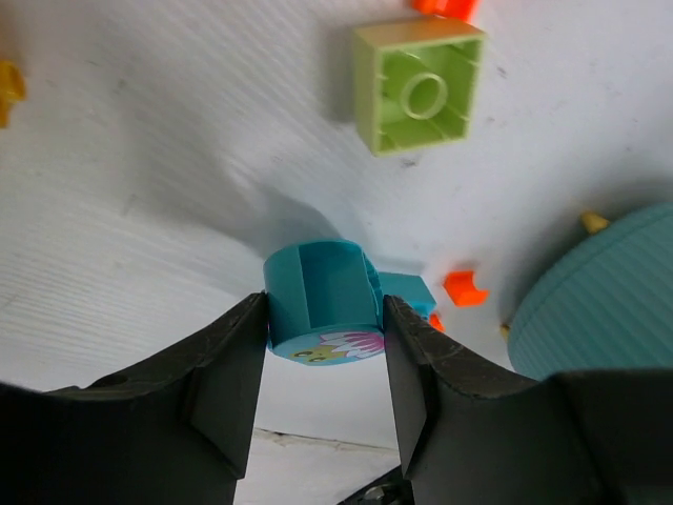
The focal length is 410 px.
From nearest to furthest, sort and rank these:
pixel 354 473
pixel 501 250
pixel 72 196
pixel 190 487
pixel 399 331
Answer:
1. pixel 190 487
2. pixel 399 331
3. pixel 72 196
4. pixel 501 250
5. pixel 354 473

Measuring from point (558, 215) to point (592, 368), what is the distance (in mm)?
75

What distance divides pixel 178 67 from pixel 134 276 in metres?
0.080

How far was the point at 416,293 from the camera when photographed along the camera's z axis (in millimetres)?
192

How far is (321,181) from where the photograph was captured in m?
0.152

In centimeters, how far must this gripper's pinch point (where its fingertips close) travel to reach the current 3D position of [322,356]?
2.3

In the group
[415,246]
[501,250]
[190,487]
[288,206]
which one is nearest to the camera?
[190,487]

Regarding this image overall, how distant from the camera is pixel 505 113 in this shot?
0.155 m

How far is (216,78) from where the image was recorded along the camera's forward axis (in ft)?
0.387

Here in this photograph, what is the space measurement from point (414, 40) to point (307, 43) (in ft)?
0.106

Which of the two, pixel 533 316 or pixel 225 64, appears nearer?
pixel 225 64

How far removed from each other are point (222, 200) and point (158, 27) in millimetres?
56

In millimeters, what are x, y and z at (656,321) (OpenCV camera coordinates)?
(129, 26, 166)

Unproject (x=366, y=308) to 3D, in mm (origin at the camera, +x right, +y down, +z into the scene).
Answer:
(9, 17, 139)

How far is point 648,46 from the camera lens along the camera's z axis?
153mm

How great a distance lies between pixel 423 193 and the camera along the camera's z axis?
17.0cm

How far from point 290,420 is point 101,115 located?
0.701 feet

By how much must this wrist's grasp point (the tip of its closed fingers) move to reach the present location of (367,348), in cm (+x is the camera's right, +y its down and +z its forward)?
(1.7, 1.8, 0.8)

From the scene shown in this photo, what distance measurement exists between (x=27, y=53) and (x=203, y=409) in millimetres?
98

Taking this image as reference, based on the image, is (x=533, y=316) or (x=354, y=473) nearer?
(x=533, y=316)

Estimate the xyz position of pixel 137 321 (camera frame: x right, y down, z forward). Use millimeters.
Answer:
(-85, 26, 171)

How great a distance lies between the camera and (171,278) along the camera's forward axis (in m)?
0.162

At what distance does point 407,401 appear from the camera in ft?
0.317

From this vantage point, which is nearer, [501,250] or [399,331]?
[399,331]

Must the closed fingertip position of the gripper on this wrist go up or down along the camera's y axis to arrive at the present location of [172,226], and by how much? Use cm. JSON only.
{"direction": "up", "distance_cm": 2.8}

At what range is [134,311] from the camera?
0.167 metres

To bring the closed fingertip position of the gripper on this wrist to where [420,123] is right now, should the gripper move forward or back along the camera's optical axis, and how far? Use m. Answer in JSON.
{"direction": "back", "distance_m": 0.023}
